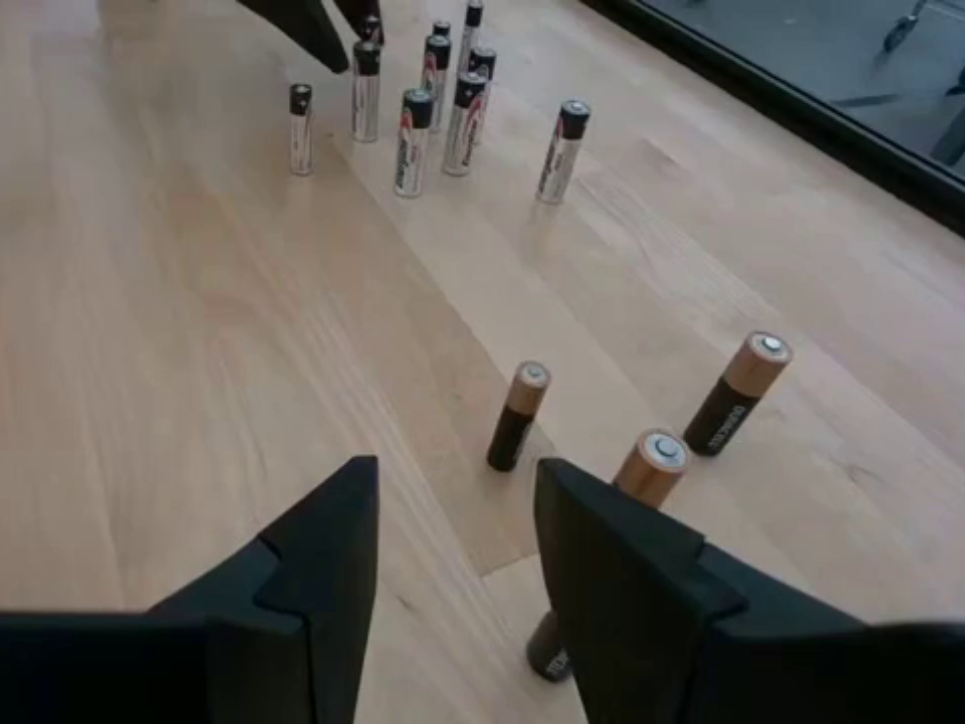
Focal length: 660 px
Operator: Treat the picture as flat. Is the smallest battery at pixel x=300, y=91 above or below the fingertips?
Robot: above
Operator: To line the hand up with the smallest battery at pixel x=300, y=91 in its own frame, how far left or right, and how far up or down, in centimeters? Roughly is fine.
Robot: left: 6 cm, up: 7 cm
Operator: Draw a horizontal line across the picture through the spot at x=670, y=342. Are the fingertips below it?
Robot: yes
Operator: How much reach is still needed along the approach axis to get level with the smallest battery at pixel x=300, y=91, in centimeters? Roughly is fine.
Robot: approximately 22 cm
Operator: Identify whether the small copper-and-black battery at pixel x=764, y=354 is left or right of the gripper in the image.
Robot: right
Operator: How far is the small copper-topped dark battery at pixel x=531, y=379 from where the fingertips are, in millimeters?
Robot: approximately 77 mm
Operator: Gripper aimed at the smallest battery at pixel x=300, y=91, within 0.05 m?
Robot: no
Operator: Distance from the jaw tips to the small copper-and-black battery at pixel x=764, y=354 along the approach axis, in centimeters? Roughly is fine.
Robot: approximately 8 cm
